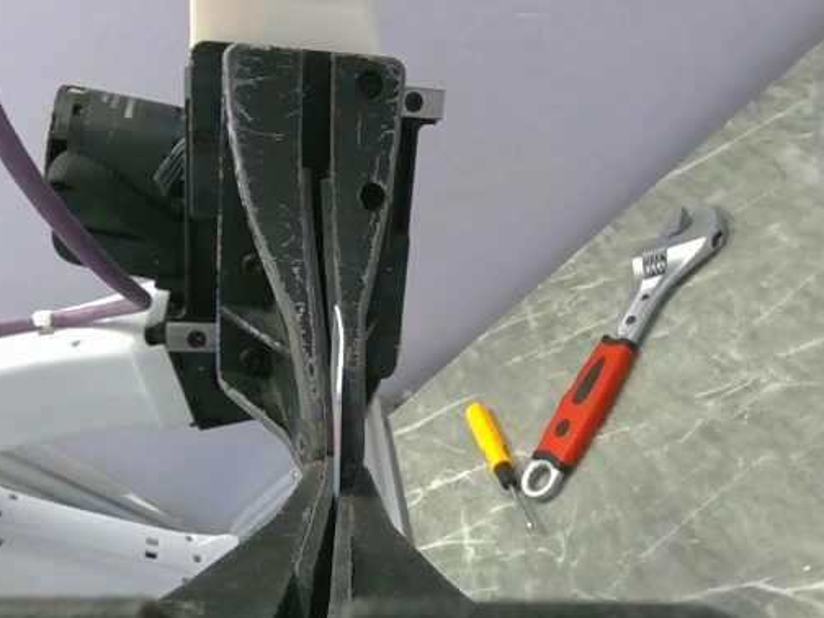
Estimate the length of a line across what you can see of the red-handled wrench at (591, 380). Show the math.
Physical size ~ 25.1 cm
Edge pixels: (521, 488), (707, 205)
Size in the image = sqrt((707 - 521)**2 + (488 - 205)**2) = 339 px
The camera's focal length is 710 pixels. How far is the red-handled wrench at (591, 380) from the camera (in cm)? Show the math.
Depth = focal length * physical size / size in the image = 710 * 25.1 / 339 = 52.6 cm
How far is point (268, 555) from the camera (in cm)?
9.3
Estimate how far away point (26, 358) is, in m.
0.321
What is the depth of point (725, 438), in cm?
43.3
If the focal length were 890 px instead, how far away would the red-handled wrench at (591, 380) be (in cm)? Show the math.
Depth = focal length * physical size / size in the image = 890 * 25.1 / 339 = 65.9 cm
